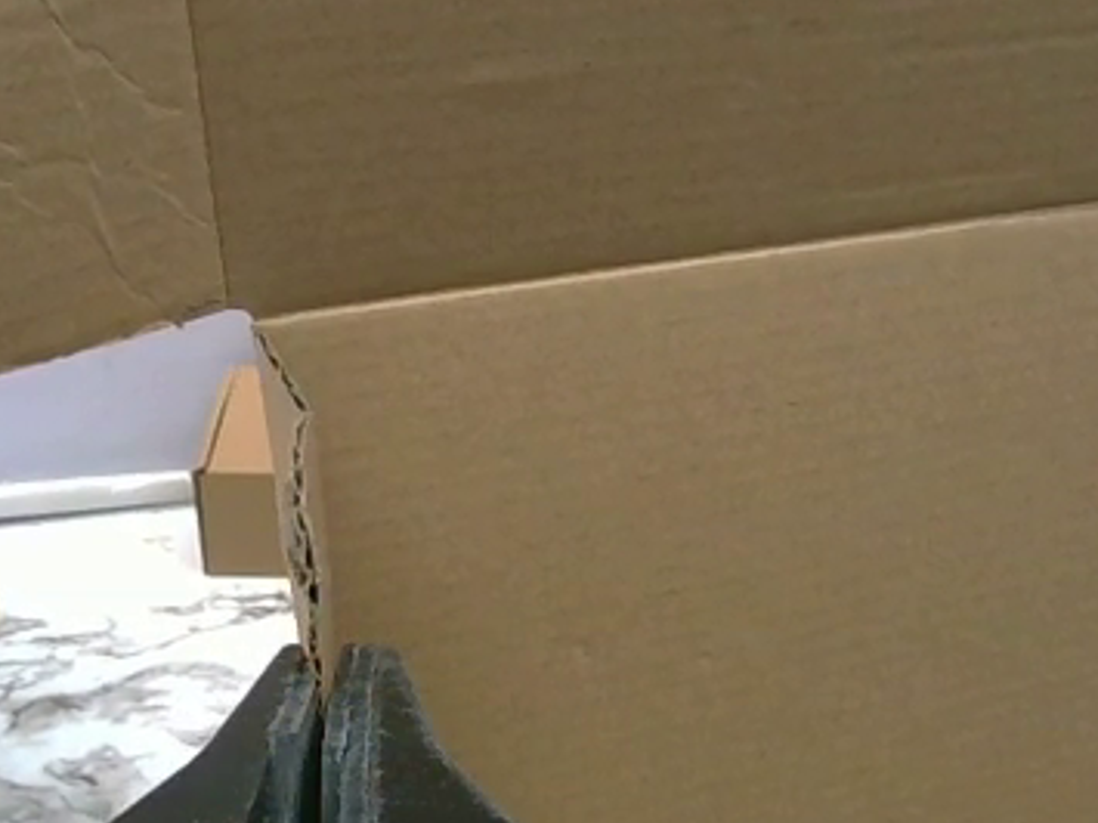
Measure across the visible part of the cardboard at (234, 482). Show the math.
Real size ≈ 8.7 cm
Endpoints: (223, 383), (246, 577)
Size in pixels = √((246 - 223)² + (577 - 383)²) = 195 px
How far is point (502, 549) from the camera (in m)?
0.180
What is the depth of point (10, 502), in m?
0.554
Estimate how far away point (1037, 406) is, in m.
0.198
